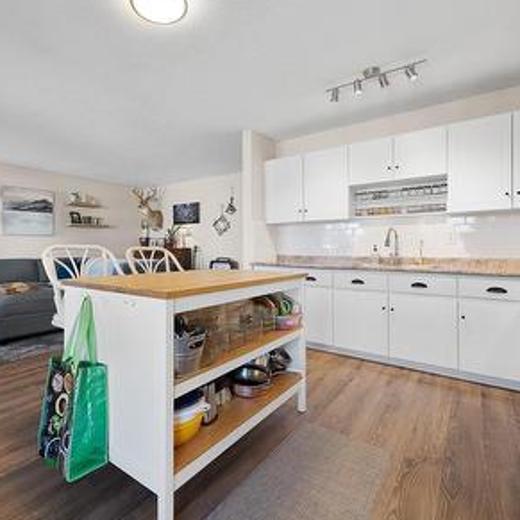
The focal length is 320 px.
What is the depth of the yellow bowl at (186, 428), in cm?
125.6
